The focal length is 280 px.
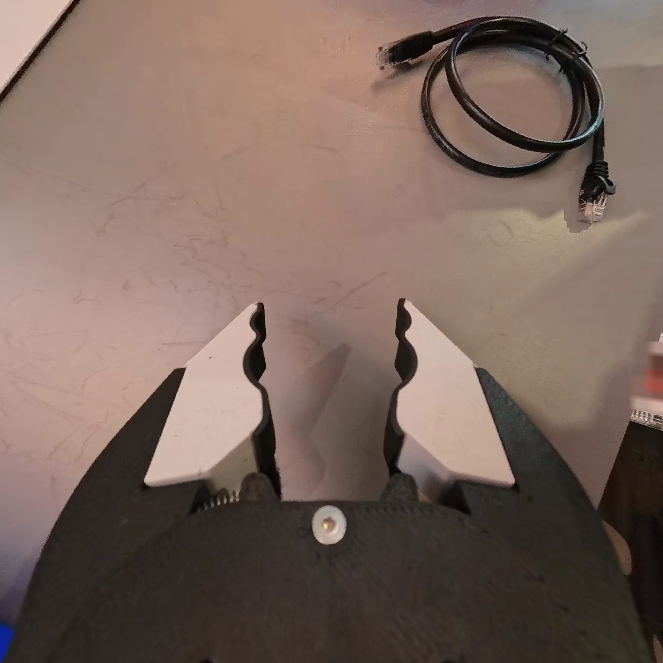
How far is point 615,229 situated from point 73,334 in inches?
14.28

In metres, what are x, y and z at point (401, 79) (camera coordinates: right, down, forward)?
(0.050, -0.182, 0.201)

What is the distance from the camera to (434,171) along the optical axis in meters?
0.193

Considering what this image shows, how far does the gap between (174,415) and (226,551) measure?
0.130ft

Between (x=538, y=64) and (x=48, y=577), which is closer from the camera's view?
(x=48, y=577)

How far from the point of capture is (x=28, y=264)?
0.181 metres

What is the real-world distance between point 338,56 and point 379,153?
8.2 centimetres

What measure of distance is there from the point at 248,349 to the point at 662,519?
10.18 inches

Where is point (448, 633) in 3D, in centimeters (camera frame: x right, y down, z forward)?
(1.6, 4.1, 3.8)

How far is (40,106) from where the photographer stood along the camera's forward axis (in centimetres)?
19.5

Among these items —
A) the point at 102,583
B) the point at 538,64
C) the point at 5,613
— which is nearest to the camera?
the point at 102,583

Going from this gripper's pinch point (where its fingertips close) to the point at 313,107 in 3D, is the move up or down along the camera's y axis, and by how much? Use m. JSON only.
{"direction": "up", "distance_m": 0.144}

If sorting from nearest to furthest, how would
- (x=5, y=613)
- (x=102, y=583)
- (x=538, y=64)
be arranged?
(x=102, y=583), (x=5, y=613), (x=538, y=64)

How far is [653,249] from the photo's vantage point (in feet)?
0.612

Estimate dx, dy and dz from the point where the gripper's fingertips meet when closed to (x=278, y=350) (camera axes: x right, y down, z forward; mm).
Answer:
(-34, 28, 25)

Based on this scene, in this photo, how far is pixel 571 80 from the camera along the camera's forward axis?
0.654 feet

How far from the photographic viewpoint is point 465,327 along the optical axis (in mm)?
179

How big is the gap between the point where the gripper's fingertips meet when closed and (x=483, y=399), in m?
0.092

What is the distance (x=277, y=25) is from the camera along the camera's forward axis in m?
0.206

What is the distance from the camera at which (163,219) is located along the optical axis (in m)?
0.187

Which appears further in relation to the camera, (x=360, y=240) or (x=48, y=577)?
(x=360, y=240)

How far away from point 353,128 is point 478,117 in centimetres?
7.9

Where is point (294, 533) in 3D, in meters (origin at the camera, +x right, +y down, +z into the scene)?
(-0.006, 0.035, 0.048)

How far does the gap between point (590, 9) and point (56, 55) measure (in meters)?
0.396

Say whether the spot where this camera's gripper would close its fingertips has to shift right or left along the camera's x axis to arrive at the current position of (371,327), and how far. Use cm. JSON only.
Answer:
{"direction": "right", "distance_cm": 2.5}

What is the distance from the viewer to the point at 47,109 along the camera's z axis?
0.640 ft
